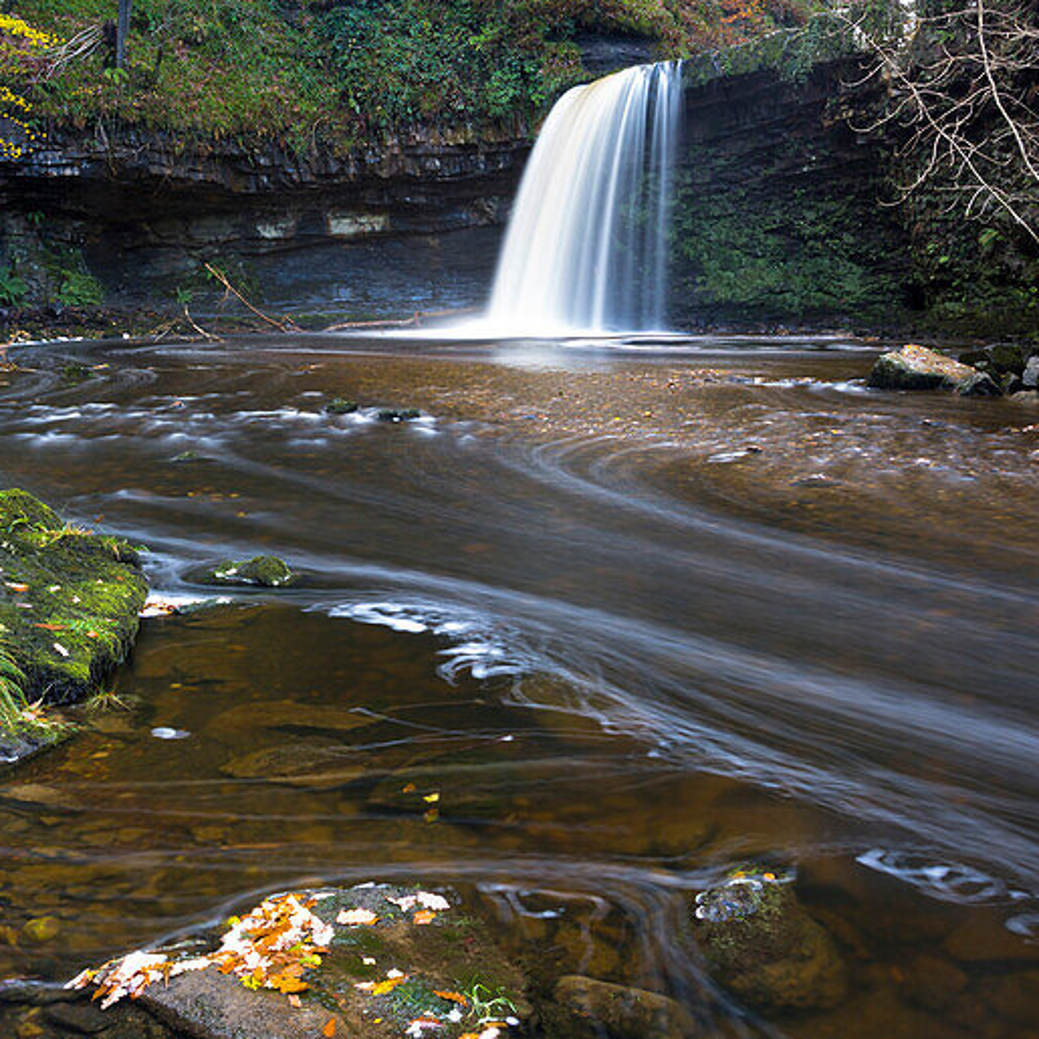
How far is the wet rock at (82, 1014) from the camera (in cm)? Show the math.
Opposite edges: (43, 1007), (112, 1023)
True span ≈ 11.9 cm
Apparent span = sqrt((112 - 43)^2 + (1023 - 1007)^2) = 71 px
Focal length ≈ 980 px
Depth = focal length * true span / apparent span = 980 * 11.9 / 71 = 164.3 cm
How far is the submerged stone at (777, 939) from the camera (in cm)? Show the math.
Opposite edges: (734, 873), (822, 1008)
True span ≈ 31.1 cm
Apparent span = sqrt((822 - 734)^2 + (1008 - 873)^2) = 161 px
Depth = focal length * true span / apparent span = 980 * 31.1 / 161 = 189.3 cm
